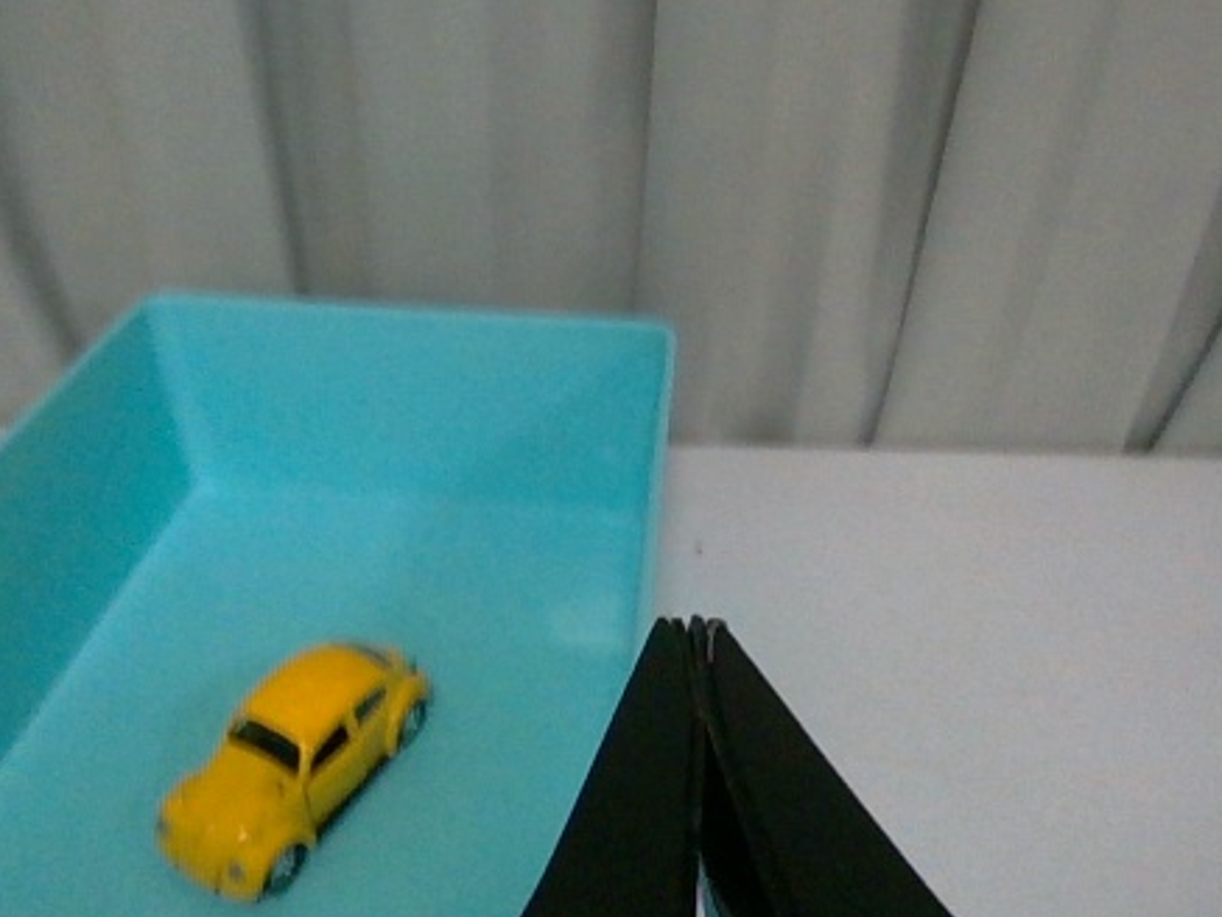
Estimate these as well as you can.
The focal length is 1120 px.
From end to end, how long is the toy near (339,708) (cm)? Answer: 9.4
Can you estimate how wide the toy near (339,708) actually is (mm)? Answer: 45
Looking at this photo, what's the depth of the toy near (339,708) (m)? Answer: 0.366
